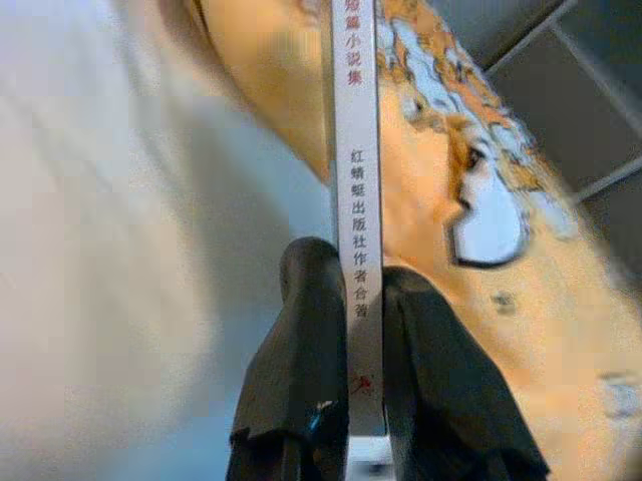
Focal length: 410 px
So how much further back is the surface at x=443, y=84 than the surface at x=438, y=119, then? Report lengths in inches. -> Around 8.8 inches.
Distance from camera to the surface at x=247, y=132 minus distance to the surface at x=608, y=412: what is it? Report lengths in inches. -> Around -2.3 inches.
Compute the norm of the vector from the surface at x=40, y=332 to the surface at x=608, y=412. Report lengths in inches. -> Around 14.6 inches.
